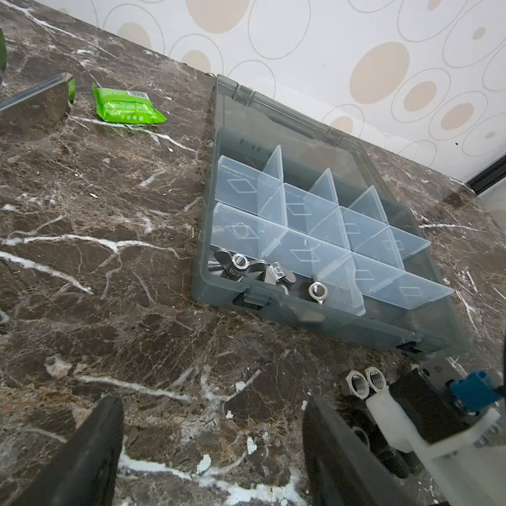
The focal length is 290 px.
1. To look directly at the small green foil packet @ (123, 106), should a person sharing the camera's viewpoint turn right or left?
left
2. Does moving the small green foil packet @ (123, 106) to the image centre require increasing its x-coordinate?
yes
